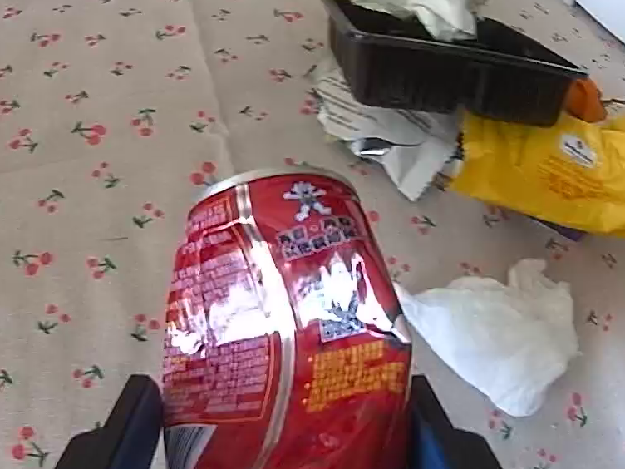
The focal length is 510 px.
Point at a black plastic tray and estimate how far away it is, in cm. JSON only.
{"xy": [445, 67], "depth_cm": 19.1}
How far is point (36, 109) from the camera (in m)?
0.245
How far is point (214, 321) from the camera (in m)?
0.102
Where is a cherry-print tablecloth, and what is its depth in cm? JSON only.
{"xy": [31, 202], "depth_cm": 22.0}
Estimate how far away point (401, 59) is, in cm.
18.9
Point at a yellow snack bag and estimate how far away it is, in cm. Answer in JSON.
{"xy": [572, 176], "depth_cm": 21.8}
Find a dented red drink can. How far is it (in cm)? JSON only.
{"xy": [284, 349], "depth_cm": 9.5}
